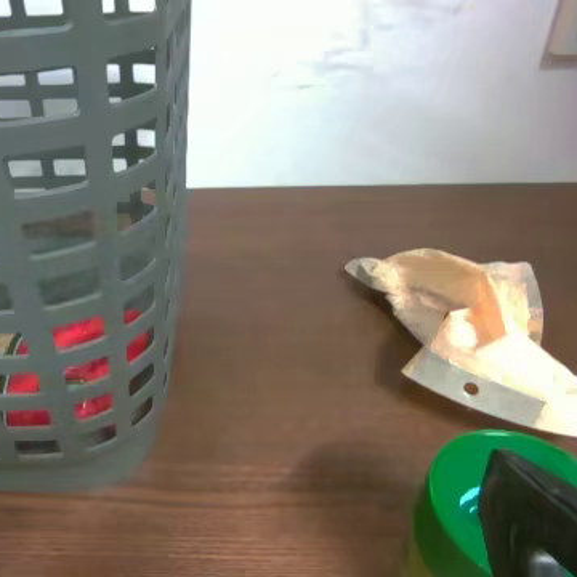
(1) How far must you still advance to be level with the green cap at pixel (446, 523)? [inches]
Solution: Around 2.0 in forward.
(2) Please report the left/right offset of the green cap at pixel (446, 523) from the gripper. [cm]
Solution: Should be 7.6 cm to the right.
